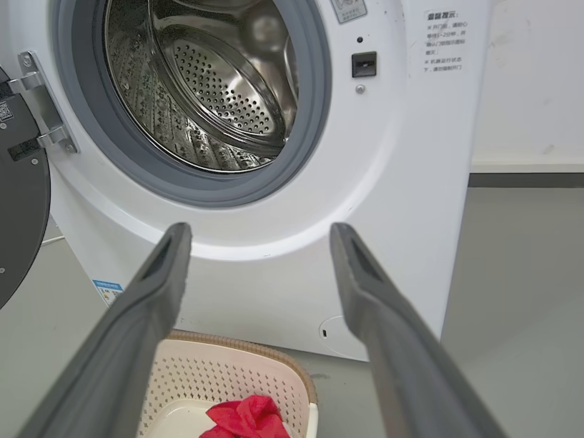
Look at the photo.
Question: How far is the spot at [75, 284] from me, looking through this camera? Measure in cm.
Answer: 88.0 cm.

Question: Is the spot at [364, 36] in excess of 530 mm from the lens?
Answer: No.

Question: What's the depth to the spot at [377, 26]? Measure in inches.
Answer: 12.6 in.

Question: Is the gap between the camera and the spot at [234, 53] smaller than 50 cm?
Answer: No.

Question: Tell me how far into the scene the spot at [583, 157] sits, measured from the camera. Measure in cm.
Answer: 89.5 cm.

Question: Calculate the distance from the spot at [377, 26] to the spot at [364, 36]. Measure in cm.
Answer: 1.2 cm.

